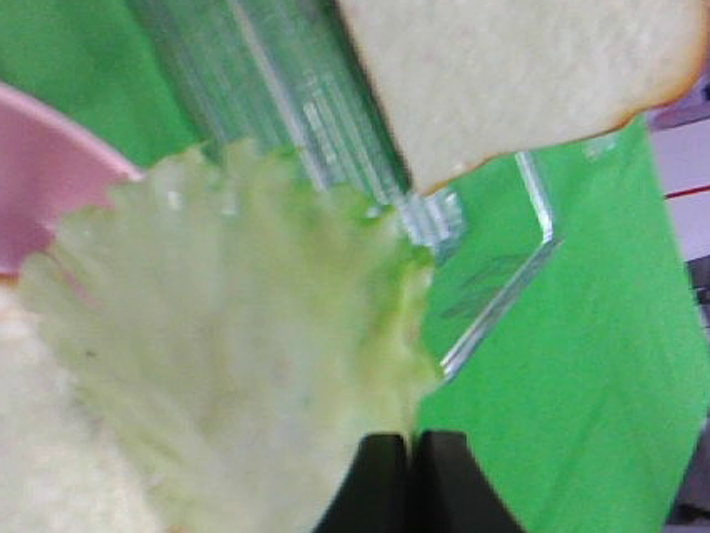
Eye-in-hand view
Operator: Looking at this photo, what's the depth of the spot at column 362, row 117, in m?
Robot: 0.339 m
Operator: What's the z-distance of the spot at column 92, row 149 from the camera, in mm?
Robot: 198 mm
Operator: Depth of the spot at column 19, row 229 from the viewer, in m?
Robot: 0.203 m
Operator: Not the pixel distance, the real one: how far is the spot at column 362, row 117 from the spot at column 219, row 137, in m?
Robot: 0.082 m
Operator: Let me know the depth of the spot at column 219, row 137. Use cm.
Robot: 27.5 cm
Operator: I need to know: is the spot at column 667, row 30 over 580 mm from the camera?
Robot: no
